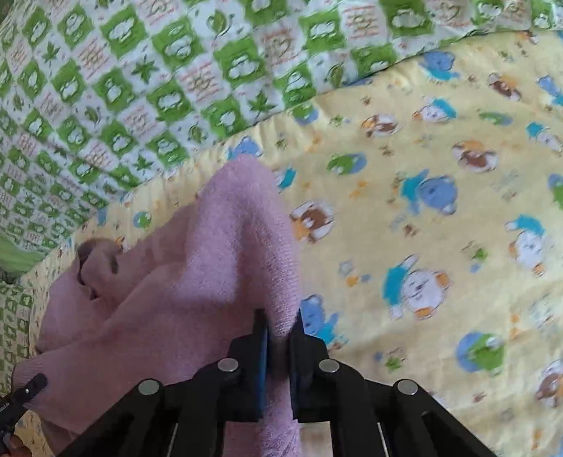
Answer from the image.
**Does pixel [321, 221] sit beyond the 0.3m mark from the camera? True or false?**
False.

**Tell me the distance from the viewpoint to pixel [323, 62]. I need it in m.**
0.190

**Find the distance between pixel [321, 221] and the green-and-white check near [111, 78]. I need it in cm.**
23.2

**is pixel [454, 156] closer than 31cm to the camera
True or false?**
True.

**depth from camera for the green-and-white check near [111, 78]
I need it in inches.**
6.8

